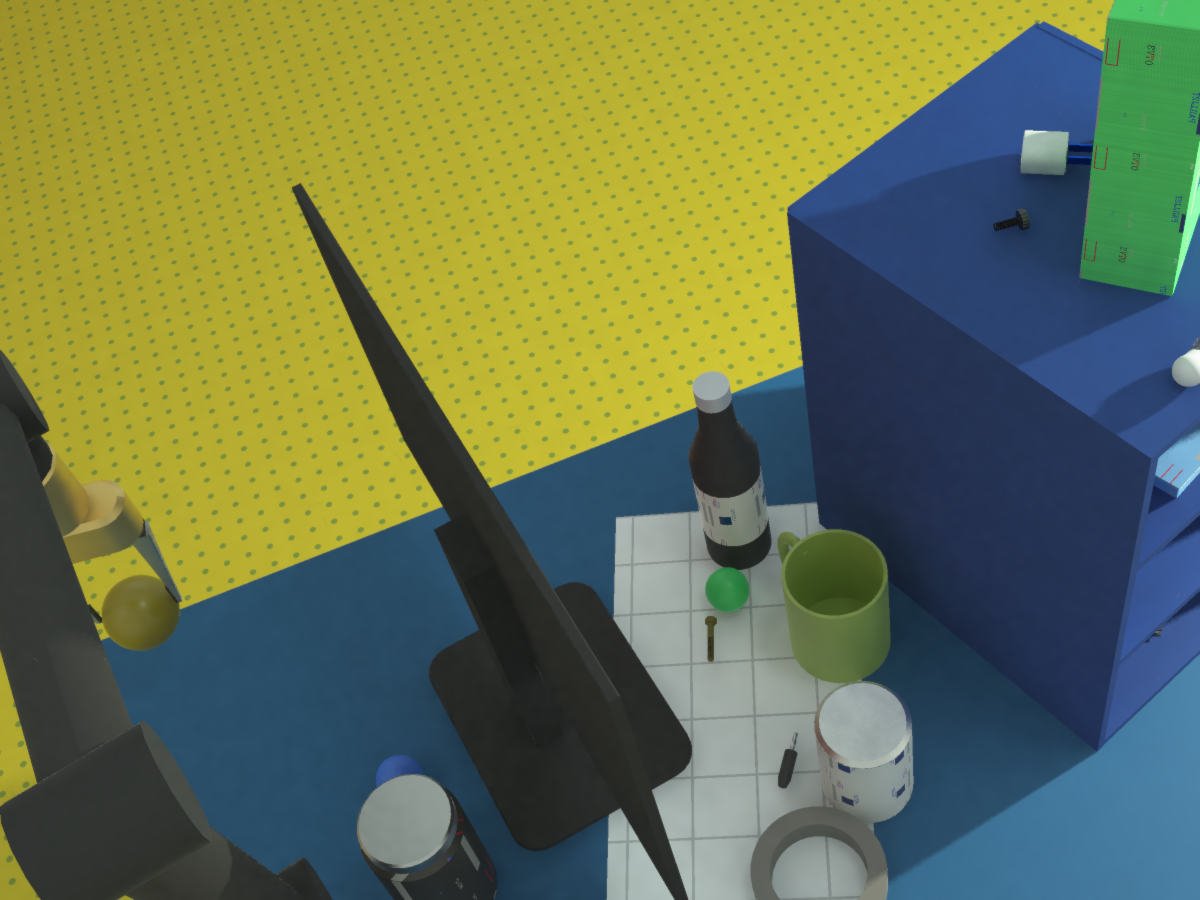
(1) Between the plug at [1050, 153] and the mug at [833, 589], which is further from where the shot was taken?
Solution: the mug
(2) Distance from the ball at [140, 613] to the monitor at [523, 632], in m?
Solution: 0.36 m
(3) Please verify whether the lens is less than 1 m from the ball at [140, 613]. True or false?
Solution: false
